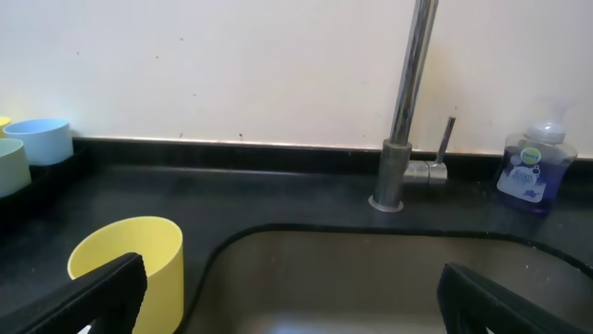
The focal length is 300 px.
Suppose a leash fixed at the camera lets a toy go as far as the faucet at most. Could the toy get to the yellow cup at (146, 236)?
yes
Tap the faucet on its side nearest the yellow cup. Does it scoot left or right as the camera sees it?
right
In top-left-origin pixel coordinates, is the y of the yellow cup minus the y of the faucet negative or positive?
positive
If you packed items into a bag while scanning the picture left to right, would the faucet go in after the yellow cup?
yes
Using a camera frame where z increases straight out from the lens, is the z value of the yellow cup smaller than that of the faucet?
yes
